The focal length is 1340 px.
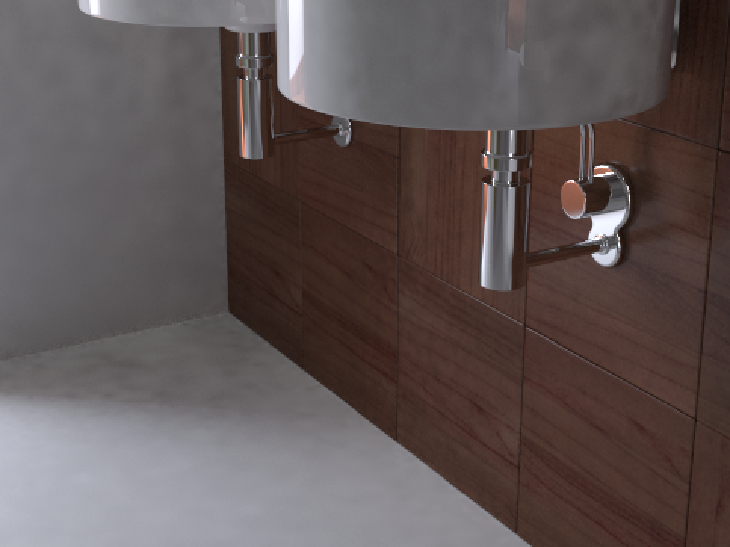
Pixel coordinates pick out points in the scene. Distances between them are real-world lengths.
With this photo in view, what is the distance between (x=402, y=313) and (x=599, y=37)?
0.89 metres

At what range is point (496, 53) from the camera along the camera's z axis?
1214mm

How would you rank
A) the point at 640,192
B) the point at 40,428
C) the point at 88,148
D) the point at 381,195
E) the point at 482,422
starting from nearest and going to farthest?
the point at 640,192
the point at 482,422
the point at 381,195
the point at 40,428
the point at 88,148

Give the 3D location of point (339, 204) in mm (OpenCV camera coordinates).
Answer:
(-42, -112, 2177)

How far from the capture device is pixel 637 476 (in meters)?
1.65

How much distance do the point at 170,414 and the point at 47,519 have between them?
0.36 metres

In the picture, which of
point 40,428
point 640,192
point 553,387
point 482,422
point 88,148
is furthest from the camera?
point 88,148

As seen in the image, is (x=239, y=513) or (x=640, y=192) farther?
(x=239, y=513)

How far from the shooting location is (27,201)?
2.38 metres

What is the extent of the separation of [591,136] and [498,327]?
40 centimetres

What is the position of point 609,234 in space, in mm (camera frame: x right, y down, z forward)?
(288, -46, 1587)

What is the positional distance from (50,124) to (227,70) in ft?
1.12

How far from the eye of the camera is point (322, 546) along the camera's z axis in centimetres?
188

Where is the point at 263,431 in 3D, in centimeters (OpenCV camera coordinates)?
(-17, 26, 219)

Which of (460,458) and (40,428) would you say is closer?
(460,458)

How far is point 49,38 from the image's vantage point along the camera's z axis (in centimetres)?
230

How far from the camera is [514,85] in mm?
1225

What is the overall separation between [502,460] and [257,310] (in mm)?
775

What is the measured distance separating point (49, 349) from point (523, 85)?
1.49 meters

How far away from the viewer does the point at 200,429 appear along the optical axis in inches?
86.5

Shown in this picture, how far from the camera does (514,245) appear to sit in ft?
4.92

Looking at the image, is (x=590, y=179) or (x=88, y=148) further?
(x=88, y=148)

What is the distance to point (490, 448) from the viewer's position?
1.92 metres
